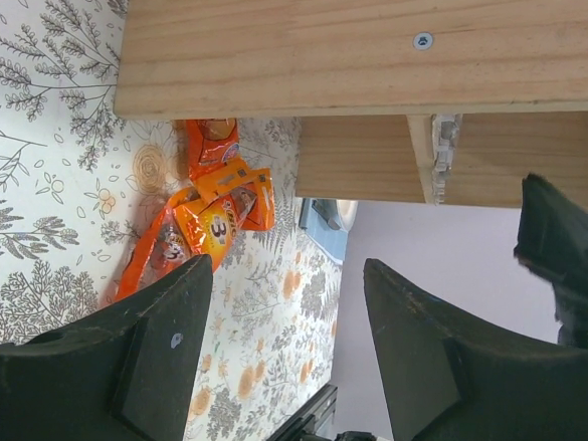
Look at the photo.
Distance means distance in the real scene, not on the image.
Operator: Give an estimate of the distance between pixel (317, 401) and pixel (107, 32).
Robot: Approx. 81.2 cm.
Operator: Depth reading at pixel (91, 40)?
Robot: Approx. 25.6 cm.
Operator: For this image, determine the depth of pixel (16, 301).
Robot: Approx. 22.3 cm.
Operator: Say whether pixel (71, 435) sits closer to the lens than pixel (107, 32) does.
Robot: Yes.
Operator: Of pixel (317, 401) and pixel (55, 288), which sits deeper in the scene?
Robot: Pixel (317, 401).
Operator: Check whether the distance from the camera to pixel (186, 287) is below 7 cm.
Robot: No.
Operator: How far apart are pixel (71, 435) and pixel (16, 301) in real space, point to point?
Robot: Approx. 20.5 cm.
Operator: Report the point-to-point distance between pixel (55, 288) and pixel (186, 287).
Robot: Approx. 17.9 cm.
